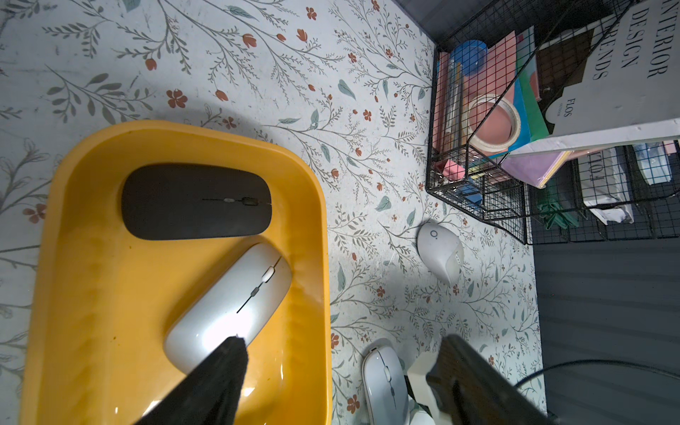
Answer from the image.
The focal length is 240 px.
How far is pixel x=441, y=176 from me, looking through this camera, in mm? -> 408 mm
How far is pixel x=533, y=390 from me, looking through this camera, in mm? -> 528 mm
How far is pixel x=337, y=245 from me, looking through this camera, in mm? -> 291 mm
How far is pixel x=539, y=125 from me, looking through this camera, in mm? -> 365 mm
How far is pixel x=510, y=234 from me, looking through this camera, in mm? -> 549 mm
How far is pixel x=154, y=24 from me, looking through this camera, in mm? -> 212 mm
